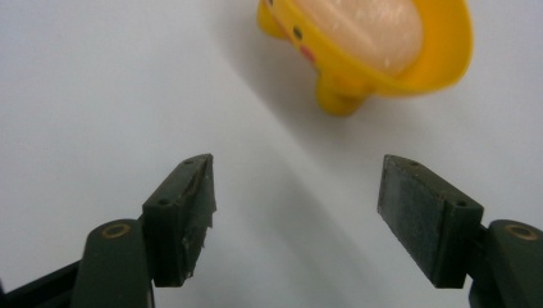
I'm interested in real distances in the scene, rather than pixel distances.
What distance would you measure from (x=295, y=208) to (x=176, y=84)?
9.5 centimetres

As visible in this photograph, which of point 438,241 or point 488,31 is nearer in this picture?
point 438,241

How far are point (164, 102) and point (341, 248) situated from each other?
0.401ft

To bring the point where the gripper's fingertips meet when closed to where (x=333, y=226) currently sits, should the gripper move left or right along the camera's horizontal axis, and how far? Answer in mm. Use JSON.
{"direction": "right", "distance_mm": 24}

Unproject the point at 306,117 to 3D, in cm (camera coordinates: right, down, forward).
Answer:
(2.0, -2.0, 15.7)

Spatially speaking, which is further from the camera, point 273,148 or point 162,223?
point 273,148

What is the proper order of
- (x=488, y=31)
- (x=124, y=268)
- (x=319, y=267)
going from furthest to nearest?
1. (x=488, y=31)
2. (x=319, y=267)
3. (x=124, y=268)

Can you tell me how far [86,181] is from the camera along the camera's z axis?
0.461 feet

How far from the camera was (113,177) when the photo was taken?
0.142 metres

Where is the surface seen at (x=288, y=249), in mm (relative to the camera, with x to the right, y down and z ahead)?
(9, 48, 140)

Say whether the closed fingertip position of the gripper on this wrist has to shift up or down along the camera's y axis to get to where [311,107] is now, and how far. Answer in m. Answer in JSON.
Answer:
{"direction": "up", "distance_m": 0.033}

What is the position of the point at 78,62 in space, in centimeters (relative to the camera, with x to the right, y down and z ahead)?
(-10.8, -5.1, 15.5)

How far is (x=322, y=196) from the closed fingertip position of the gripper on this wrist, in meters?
0.043

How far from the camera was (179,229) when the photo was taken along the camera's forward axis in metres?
0.066

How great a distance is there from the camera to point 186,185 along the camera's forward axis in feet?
0.241

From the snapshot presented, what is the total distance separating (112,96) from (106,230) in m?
0.113

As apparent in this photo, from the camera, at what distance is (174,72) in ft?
0.516

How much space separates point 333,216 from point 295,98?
0.068 meters

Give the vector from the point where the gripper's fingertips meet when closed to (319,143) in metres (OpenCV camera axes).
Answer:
(0.018, -0.012, 0.042)

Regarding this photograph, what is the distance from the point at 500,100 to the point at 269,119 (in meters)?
0.144

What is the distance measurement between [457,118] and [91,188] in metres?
0.207

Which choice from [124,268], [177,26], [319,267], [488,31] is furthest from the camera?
[488,31]

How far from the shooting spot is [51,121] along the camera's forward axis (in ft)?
0.481

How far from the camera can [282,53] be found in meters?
0.165

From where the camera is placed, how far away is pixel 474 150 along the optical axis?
0.528 feet

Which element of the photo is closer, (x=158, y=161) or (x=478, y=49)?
(x=158, y=161)

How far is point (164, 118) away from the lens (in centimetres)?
15.0
